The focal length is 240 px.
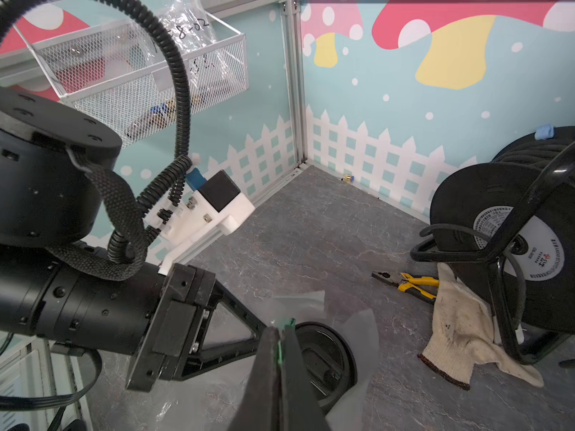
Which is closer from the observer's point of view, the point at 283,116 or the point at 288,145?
the point at 283,116

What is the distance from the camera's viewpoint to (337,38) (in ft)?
1.771

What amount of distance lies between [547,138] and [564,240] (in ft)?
0.498

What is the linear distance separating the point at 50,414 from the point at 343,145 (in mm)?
808

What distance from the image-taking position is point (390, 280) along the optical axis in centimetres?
48.8

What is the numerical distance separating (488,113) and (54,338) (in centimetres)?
61.0

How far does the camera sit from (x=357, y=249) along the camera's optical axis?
0.558 metres

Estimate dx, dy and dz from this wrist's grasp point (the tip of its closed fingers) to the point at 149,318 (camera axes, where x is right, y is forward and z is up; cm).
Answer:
(-8.7, 5.8, -1.4)

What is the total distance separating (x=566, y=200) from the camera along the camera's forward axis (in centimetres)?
27.3

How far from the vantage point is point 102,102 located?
0.278 metres

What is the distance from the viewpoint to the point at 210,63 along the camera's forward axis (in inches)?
13.80

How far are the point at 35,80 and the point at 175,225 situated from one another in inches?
14.06

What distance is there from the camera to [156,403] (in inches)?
15.82

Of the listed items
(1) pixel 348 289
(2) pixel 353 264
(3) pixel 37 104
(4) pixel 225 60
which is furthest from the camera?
(2) pixel 353 264

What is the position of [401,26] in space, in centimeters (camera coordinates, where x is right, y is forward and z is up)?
(21.0, 44.4, 32.8)

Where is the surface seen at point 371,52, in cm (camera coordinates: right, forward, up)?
(17.5, 50.6, 32.1)

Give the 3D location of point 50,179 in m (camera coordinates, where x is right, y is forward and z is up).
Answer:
(-0.114, 0.112, 0.016)

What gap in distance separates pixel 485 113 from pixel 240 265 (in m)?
0.549

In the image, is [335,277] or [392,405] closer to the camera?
[392,405]

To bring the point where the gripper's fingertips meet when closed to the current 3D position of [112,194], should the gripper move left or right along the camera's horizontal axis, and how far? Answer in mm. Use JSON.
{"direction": "left", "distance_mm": 78}

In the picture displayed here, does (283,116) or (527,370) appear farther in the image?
(283,116)

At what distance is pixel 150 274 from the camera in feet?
0.544

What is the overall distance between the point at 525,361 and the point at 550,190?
27.6cm

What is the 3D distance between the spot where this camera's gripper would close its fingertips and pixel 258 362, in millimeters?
23

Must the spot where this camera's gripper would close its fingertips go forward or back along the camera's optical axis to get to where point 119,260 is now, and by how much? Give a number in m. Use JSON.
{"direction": "forward", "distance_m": 0.046}

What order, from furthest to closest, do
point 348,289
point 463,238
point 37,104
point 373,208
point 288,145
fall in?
point 288,145, point 373,208, point 348,289, point 463,238, point 37,104

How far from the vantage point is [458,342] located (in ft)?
1.343
